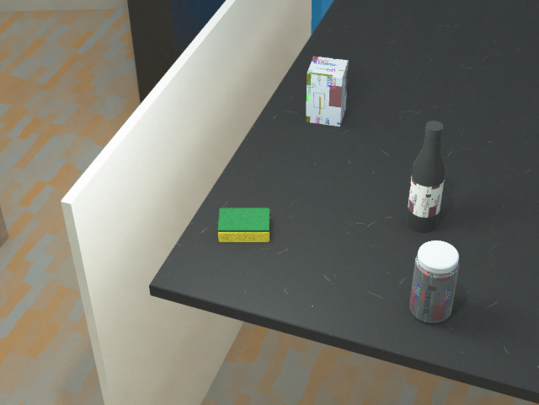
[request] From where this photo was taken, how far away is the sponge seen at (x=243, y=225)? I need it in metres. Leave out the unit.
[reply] 1.73
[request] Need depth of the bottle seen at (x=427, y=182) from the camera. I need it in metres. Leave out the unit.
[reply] 1.67
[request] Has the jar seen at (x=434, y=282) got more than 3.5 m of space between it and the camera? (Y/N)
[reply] N
